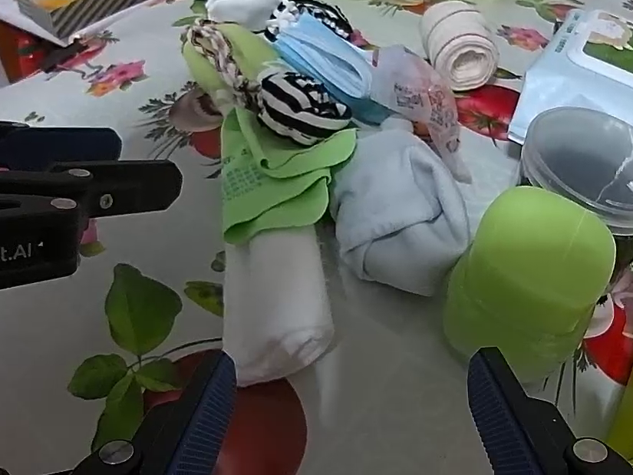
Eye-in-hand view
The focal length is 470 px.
[request] Distance of the light blue cloth @ x=304, y=41 from the lens?
[reply] 25.8cm
[request] Could you work out the distance between the white towel @ x=279, y=318 and the green cloth @ x=271, y=186?
[reply] 6.4cm
[request] I'm wondering how far the light blue cloth @ x=304, y=41 is from the green plastic container @ x=526, y=287.
[reply] 19.5cm
[request] What's the span of the white towel @ x=279, y=318 along its longest direction?
[reply] 5.7cm
